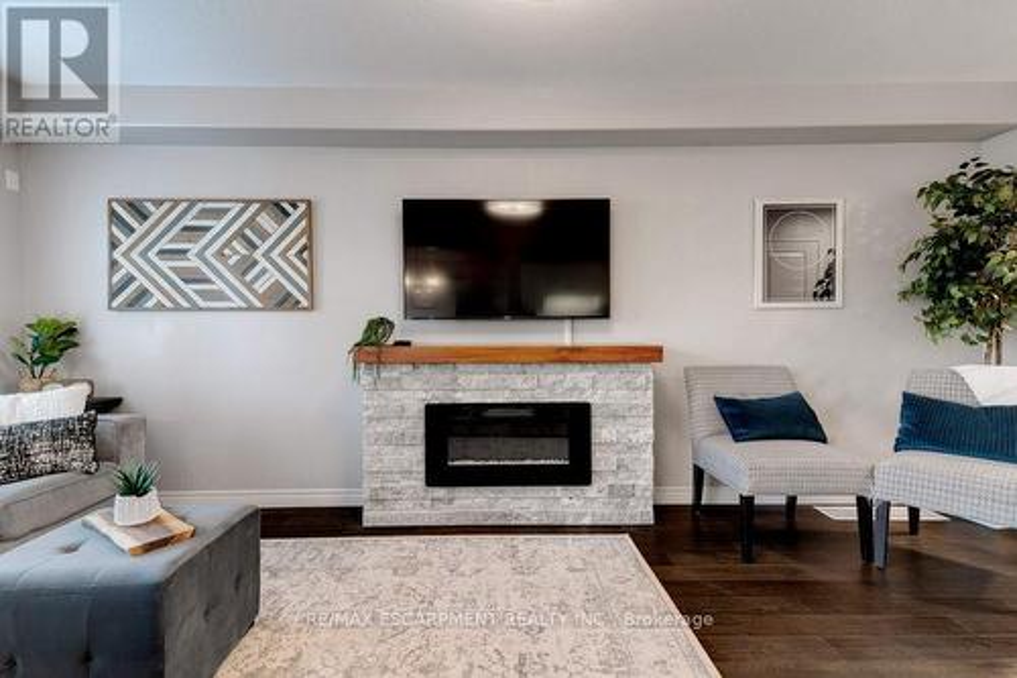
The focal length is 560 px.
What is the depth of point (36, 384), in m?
3.230
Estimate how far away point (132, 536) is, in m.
1.758
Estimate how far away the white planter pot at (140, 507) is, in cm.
177.9
